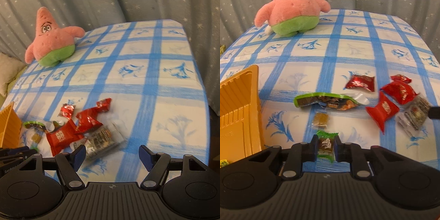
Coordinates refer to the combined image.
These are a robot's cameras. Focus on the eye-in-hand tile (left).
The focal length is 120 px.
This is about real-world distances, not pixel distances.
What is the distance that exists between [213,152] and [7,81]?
74.89 inches

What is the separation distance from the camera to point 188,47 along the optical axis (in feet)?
0.870

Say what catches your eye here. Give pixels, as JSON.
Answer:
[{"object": "clear packet", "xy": [99, 142]}]

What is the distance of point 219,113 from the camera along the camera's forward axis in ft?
2.473

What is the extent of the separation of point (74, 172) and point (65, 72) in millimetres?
378

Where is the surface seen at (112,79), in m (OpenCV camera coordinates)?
(0.005, -0.069, 0.285)

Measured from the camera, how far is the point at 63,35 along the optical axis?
37.6cm

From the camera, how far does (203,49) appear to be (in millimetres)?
512

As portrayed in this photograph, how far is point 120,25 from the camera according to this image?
0.498 m

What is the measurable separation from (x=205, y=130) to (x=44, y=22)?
1.854ft

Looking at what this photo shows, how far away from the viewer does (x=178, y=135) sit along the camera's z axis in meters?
0.168

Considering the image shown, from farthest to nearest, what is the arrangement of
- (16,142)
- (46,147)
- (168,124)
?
1. (16,142)
2. (46,147)
3. (168,124)

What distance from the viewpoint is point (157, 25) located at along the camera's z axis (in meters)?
0.395

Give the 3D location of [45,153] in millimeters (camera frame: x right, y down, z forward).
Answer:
(-140, 92, 237)

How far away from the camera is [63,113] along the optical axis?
0.264 metres

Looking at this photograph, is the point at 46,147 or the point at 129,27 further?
the point at 129,27

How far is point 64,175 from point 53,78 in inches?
15.67

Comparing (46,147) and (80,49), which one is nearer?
(46,147)
